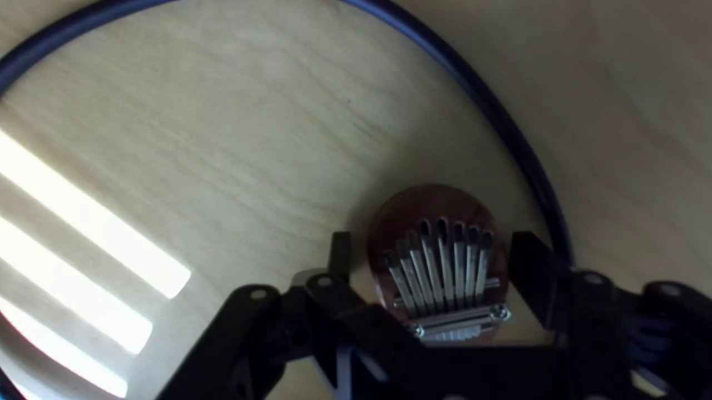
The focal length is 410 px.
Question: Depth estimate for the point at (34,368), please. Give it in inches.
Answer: 6.7 in

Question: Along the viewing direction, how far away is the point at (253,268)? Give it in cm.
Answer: 16.6 cm

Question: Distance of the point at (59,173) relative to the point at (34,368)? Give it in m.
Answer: 0.082 m

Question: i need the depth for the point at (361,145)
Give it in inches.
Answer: 6.3 in

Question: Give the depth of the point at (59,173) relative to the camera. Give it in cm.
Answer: 16.1 cm

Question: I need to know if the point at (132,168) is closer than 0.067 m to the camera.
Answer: no

